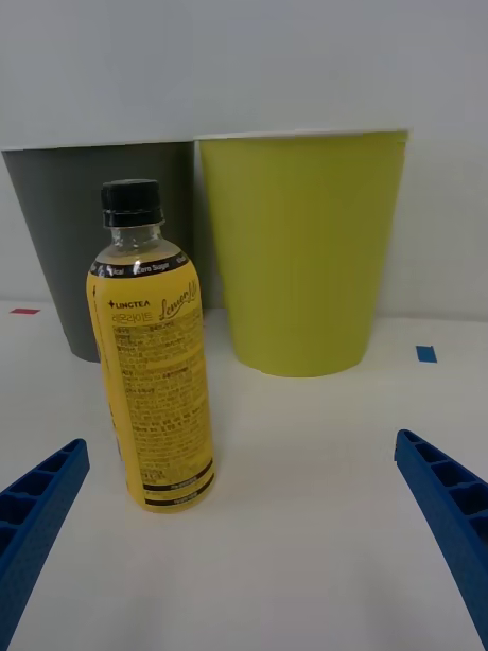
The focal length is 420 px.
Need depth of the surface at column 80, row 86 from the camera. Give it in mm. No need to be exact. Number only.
521

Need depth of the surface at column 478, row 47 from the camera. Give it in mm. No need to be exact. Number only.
423

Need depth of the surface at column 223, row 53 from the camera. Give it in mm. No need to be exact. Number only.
478

